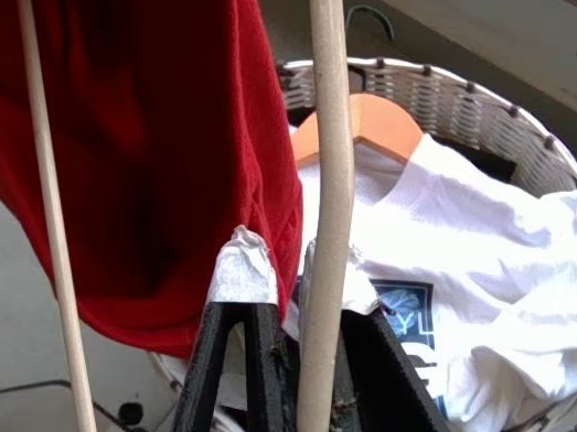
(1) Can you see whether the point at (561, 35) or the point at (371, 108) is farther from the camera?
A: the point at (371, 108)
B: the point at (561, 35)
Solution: B: the point at (561, 35)
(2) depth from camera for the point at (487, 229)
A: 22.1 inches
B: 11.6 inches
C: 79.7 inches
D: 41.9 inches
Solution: A: 22.1 inches
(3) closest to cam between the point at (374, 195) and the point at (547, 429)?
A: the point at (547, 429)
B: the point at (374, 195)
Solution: A: the point at (547, 429)
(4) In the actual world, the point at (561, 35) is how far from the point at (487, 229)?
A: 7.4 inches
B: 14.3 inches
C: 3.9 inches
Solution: B: 14.3 inches
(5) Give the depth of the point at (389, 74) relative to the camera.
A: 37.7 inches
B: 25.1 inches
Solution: B: 25.1 inches
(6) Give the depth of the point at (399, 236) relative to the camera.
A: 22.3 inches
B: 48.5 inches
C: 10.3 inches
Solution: A: 22.3 inches
